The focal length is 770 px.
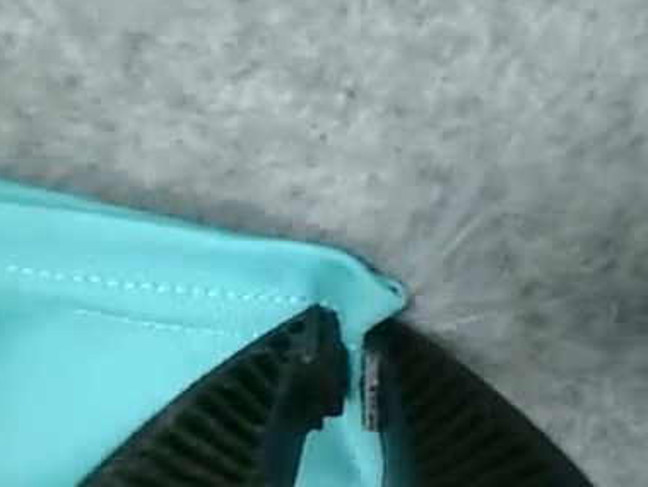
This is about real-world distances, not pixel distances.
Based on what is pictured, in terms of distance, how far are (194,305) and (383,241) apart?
31 mm

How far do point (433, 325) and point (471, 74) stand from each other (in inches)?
1.57

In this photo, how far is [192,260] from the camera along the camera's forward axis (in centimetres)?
11.7

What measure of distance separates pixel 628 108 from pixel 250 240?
0.185 ft

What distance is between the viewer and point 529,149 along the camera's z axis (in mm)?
106

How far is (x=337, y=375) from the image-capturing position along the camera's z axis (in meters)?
0.12

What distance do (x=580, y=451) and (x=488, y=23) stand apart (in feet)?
0.24

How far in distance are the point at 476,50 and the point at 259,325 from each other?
5.3 cm

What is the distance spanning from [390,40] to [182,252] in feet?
0.14

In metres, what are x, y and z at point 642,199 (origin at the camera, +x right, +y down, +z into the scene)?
(0.045, -0.006, 0.107)

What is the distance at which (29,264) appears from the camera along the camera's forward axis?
0.388 feet

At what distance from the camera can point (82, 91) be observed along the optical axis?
0.11 meters

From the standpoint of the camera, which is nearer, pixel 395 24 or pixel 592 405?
pixel 395 24

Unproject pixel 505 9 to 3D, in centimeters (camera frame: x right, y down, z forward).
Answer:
(2.3, -3.0, 9.8)

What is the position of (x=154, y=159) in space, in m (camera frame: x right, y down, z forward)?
(-0.024, -0.012, 0.114)

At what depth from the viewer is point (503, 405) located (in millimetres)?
107

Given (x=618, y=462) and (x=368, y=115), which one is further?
(x=618, y=462)

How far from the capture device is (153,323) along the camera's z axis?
4.89 inches

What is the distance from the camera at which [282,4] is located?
10.1 cm

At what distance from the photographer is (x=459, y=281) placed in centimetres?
11.7
